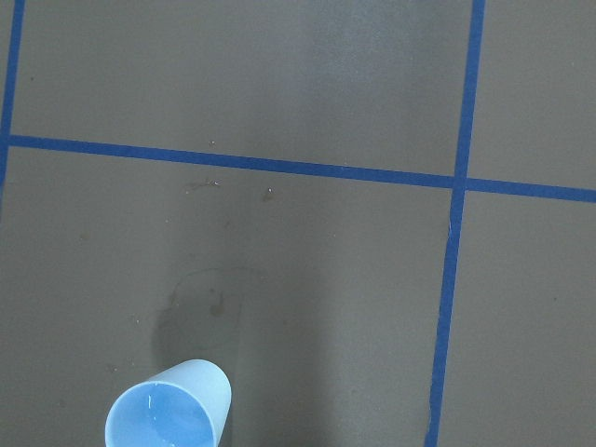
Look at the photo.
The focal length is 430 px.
Looking through the camera, the spot at (494, 374) is about 13.5 inches away.
The image puts the spot at (62, 223) at a depth of 14.8 inches.
From the lens, the spot at (66, 328) is about 14.8 inches away.
From the lens, the spot at (554, 252) is about 13.3 inches away.
The depth of the spot at (555, 325) is 13.3 inches.
